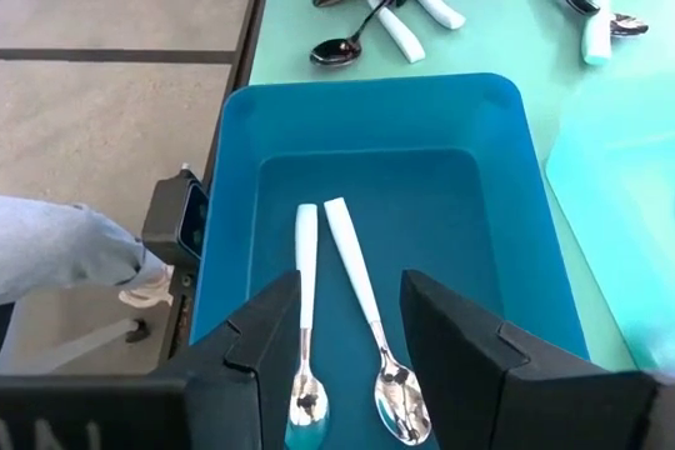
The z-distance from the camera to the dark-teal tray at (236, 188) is 27.0 centimetres.
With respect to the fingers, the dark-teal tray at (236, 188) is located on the left.
